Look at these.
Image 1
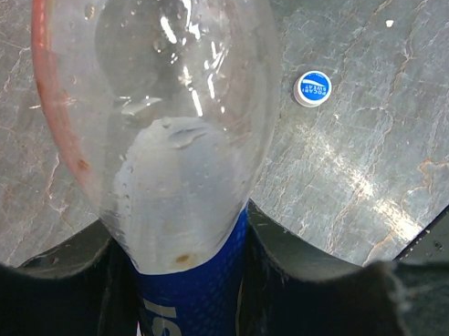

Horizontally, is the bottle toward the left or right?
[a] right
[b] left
[b]
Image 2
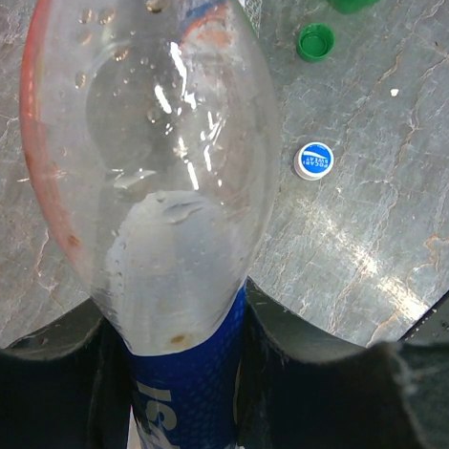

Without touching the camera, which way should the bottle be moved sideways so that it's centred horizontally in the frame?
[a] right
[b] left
[a]
